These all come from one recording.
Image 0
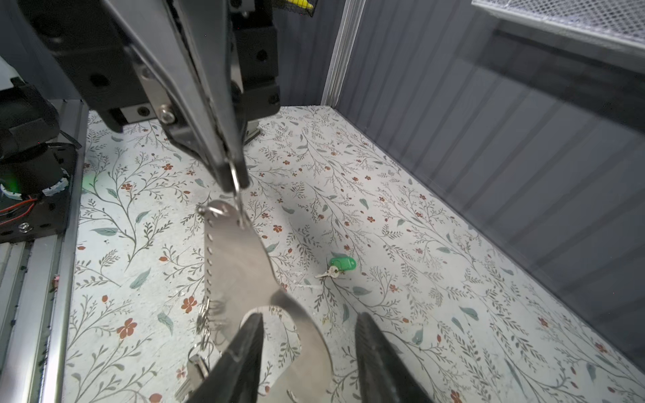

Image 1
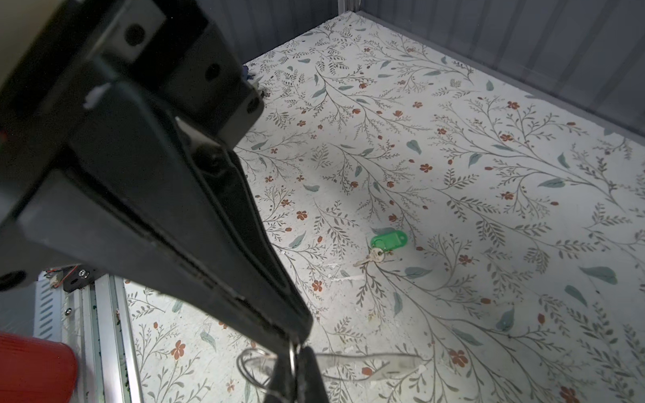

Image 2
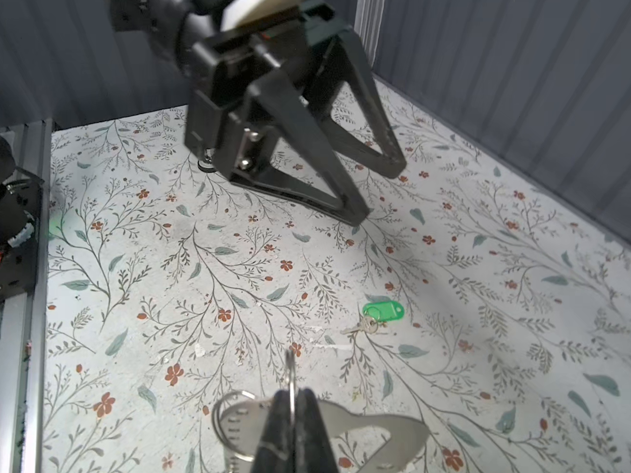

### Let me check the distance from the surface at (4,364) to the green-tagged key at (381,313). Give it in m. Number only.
0.395

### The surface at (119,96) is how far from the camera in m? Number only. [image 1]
0.061

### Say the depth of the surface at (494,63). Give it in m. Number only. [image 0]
0.481

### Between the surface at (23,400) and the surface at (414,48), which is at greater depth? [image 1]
surface at (414,48)

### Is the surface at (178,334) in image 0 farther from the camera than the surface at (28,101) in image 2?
No

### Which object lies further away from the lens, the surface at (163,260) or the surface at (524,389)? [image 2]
surface at (163,260)

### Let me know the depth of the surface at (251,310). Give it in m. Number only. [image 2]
0.372

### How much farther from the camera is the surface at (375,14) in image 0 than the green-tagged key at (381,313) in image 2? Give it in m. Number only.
0.316

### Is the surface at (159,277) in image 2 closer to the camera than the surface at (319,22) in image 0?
Yes

